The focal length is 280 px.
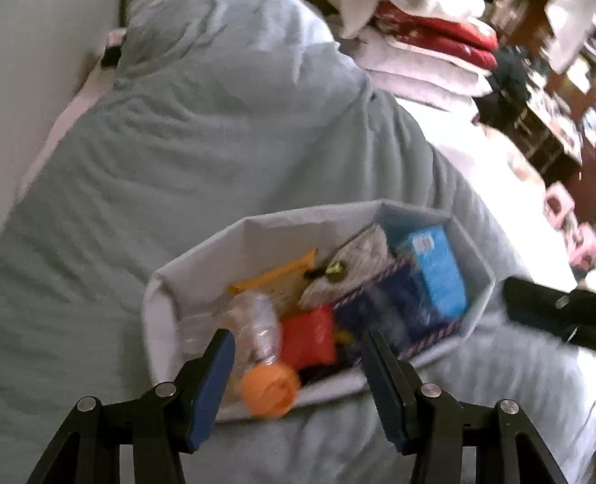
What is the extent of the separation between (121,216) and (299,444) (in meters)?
0.24

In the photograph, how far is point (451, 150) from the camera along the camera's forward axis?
701 millimetres

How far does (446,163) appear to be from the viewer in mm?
423

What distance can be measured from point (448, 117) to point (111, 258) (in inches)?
43.23

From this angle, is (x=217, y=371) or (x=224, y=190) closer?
(x=217, y=371)

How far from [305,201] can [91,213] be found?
242mm

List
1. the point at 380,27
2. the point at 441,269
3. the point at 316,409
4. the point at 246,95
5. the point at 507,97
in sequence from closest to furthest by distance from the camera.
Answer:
the point at 316,409
the point at 441,269
the point at 246,95
the point at 380,27
the point at 507,97

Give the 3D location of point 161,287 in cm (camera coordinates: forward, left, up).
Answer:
(18.7, 10.1, -3.2)

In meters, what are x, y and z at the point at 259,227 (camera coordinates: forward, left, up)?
(0.241, 0.033, 0.013)

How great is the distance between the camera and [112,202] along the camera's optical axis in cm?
22.6

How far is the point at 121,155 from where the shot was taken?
0.800 feet

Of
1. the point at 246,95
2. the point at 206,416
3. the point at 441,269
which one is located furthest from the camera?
the point at 246,95

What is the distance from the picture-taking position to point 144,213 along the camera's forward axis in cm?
24.3

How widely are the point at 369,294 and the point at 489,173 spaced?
0.75 meters

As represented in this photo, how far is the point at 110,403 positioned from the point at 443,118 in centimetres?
112.0

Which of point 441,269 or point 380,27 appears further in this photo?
point 380,27

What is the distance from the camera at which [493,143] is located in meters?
1.44

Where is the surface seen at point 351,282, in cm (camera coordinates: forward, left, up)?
(23.2, -4.5, -3.4)

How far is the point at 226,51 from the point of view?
1.109 feet

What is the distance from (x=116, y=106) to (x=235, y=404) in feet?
1.17

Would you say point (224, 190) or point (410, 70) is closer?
point (224, 190)

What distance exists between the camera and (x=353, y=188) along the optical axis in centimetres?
36.1

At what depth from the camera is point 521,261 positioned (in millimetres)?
328
